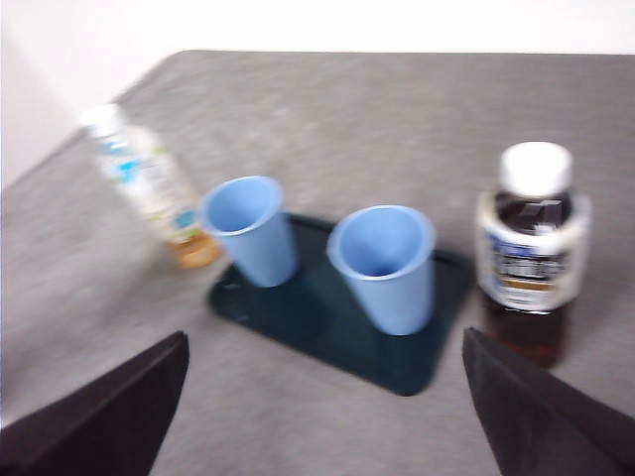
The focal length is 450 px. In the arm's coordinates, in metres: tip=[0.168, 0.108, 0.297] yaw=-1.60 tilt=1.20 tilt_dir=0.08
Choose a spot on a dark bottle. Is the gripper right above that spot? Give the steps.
Dark bottle: pixel (529, 254)
Going straight down, the gripper lands: below the picture
Error right in the picture ~ 0.094 m
Error up in the picture ~ 0.120 m
Picture right, in the arm's axes = (cos(yaw), sin(yaw)) = (cos(-1.60), sin(-1.60)) = (-0.029, -1.000)
Picture up, in the arm's axes = (-sin(yaw), cos(yaw)) = (1.000, -0.029)
Move = error right * picture right + error up * picture up = 0.094 * (-0.029, -1.000) + 0.120 * (1.000, -0.029) = (0.117, -0.097) m
New position = tip + move = (0.168, 0.108) + (0.117, -0.097) = (0.285, 0.011) m
Distance to move = sqrt(0.117**2 + (-0.097)**2) = 0.152 m
Lined up (within 0.02 m)? 0.152 >= 0.02, so no
